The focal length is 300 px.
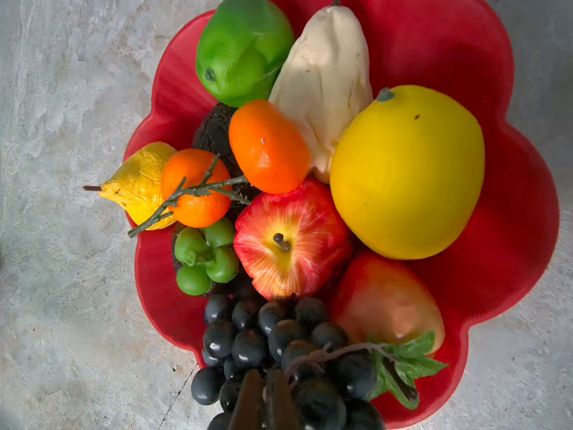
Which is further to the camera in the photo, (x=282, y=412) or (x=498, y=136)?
(x=498, y=136)

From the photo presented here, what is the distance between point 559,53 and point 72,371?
1.575 feet

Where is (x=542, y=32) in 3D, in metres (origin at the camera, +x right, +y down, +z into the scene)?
(0.139, -0.094, 0.177)

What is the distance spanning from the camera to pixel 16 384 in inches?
14.32

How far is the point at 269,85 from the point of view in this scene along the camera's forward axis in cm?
17.2

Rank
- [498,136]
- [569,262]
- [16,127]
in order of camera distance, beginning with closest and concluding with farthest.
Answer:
1. [498,136]
2. [569,262]
3. [16,127]

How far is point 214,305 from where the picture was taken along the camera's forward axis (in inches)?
6.98

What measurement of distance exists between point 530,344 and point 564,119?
0.12 metres

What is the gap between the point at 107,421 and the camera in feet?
0.99

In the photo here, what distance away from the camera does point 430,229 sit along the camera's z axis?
13.6 centimetres

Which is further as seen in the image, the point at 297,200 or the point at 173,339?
the point at 173,339

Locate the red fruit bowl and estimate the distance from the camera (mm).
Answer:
(428, 17), 156 mm

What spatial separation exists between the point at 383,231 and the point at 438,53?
0.09 m

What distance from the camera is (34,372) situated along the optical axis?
1.147 feet

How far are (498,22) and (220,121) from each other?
0.14 metres

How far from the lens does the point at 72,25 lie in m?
0.33

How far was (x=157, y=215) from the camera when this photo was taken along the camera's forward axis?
0.16 m

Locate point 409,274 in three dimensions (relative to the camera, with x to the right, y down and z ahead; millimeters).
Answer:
(60, 27, 154)
